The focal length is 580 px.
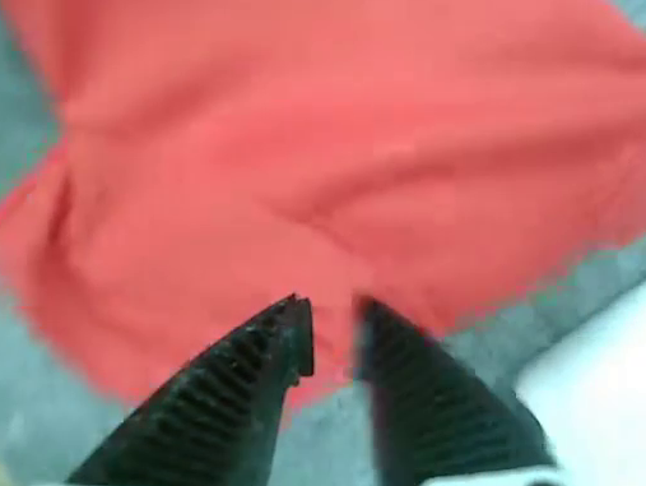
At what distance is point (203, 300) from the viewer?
20.1 centimetres

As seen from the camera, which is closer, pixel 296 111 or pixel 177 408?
pixel 177 408

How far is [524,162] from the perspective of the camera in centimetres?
20.5

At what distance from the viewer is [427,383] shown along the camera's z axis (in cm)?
10.4

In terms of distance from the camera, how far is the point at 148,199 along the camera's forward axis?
0.620ft

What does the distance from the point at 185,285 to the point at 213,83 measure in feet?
0.221

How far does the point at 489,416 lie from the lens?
3.69 inches

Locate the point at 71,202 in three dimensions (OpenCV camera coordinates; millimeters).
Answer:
(-79, -13, 185)

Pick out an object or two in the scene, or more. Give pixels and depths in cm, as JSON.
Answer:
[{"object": "red shirt", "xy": [329, 117], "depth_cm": 19.0}]

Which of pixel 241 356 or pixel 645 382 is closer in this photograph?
pixel 241 356

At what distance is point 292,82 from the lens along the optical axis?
0.185m

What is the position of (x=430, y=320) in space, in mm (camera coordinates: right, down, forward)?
(41, 29, 218)

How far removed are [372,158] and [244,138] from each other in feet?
0.143

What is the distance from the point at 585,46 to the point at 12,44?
0.598ft

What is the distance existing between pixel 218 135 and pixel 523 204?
111mm

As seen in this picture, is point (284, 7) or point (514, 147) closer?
point (284, 7)

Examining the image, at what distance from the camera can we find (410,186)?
201 millimetres

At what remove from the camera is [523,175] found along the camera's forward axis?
0.206 meters
